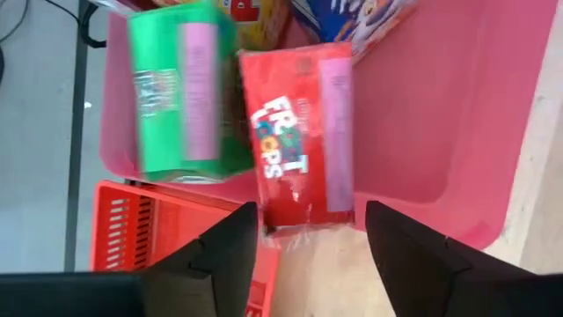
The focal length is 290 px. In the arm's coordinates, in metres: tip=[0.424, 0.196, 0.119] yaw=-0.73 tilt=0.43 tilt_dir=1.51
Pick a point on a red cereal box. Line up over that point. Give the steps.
Red cereal box: at (303, 142)
Spot straight below the gripper: (310, 211)
Gap right in the picture ≈ 0.001 m
Gap up in the picture ≈ 0.026 m
Picture right, in the arm's axes = (cos(yaw), sin(yaw)) = (cos(-0.73), sin(-0.73)) = (0.745, -0.667)
Picture up, in the arm's axes = (-sin(yaw), cos(yaw)) = (0.667, 0.745)
Move = gap right × picture right + gap up × picture up = 0.001 × (0.745, -0.667) + 0.026 × (0.667, 0.745) = (0.018, 0.019) m
Goal = tip + move = (0.424, 0.196) + (0.018, 0.019) = (0.442, 0.215) m
Distance to move = √(0.018² + 0.019²) = 0.026 m
Lined up before moving (within 0.02 m)? 0.026 ≥ 0.02, so no
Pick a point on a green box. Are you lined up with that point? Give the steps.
Green box: at (180, 92)
Spot straight below the gripper: (310, 211)
Gap right in the picture ≈ -0.039 m
Gap up in the picture ≈ 0.043 m
Picture right, in the arm's axes = (cos(yaw), sin(yaw)) = (cos(-0.73), sin(-0.73)) = (0.745, -0.667)
Picture up, in the arm's axes = (-sin(yaw), cos(yaw)) = (0.667, 0.745)
Move = gap right × picture right + gap up × picture up = -0.039 × (0.745, -0.667) + 0.043 × (0.667, 0.745) = (0.000, 0.058) m
Goal = tip + move = (0.424, 0.196) + (0.000, 0.058) = (0.424, 0.254) m
Distance to move = √(0.000² + 0.058²) = 0.058 m
Lined up (within 0.02 m)? 0.058 ≥ 0.02, so no
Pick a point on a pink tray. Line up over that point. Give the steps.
Pink tray: at (440, 115)
Spot straight below the gripper: (310, 211)
Gap right in the picture ≈ 0.071 m
Gap up in the picture ≈ 0.048 m
Picture right, in the arm's axes = (cos(yaw), sin(yaw)) = (cos(-0.73), sin(-0.73)) = (0.745, -0.667)
Picture up, in the arm's axes = (-sin(yaw), cos(yaw)) = (0.667, 0.745)
Move = gap right × picture right + gap up × picture up = 0.071 × (0.745, -0.667) + 0.048 × (0.667, 0.745) = (0.085, -0.012) m
Goal = tip + move = (0.424, 0.196) + (0.085, -0.012) = (0.509, 0.184) m
Distance to move = √(0.085² + (-0.012)²) = 0.086 m
Lined up before moving (within 0.02 m)? 0.086 ≥ 0.02, so no
